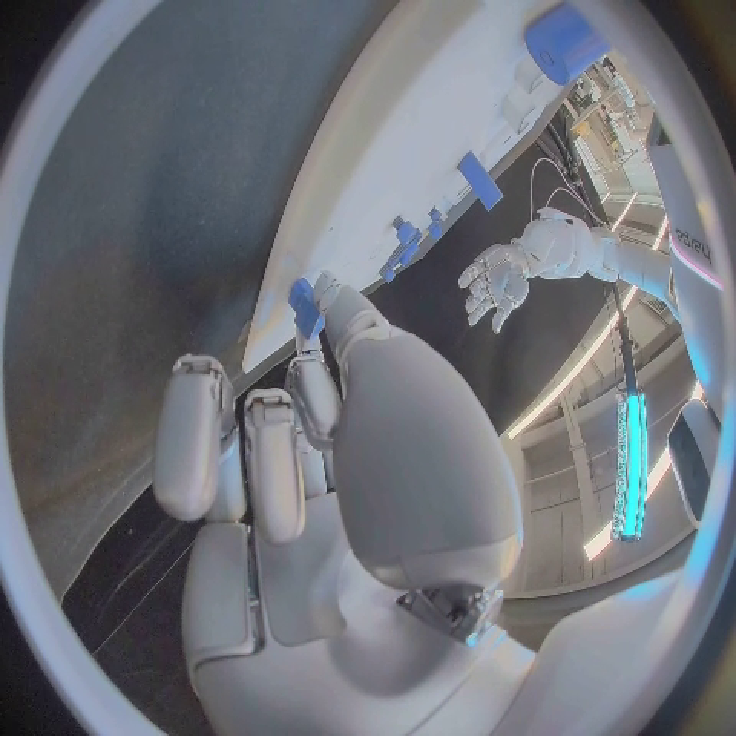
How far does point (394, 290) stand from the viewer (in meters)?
1.072

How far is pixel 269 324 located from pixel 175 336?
0.072 meters

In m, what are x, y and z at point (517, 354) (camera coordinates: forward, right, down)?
(1.039, 0.946, -0.061)

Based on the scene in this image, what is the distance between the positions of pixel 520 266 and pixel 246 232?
41.1cm

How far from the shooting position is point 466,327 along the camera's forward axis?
1.059 meters

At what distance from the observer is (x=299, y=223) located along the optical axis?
0.247ft

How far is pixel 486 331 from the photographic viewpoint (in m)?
1.047

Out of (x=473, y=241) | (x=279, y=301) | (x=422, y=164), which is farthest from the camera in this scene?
(x=473, y=241)

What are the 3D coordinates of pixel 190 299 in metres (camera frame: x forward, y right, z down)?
(0.065, -0.068, -0.022)

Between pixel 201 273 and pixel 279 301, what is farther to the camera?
pixel 279 301

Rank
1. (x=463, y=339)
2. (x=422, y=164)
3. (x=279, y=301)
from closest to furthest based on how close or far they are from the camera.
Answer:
(x=422, y=164) < (x=279, y=301) < (x=463, y=339)

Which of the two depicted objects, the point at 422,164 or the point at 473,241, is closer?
the point at 422,164

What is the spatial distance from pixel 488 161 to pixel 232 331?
1.116 feet

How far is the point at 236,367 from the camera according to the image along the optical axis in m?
0.157

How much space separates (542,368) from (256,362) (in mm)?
1506

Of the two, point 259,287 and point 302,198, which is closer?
point 302,198

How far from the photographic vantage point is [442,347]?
111.1cm

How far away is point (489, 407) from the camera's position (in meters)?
1.155

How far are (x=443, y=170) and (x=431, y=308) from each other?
102.1cm

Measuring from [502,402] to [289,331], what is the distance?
53.88 inches

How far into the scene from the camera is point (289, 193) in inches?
2.70

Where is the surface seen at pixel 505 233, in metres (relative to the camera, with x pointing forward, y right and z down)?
(0.638, 0.573, -0.425)

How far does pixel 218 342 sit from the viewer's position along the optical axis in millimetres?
106
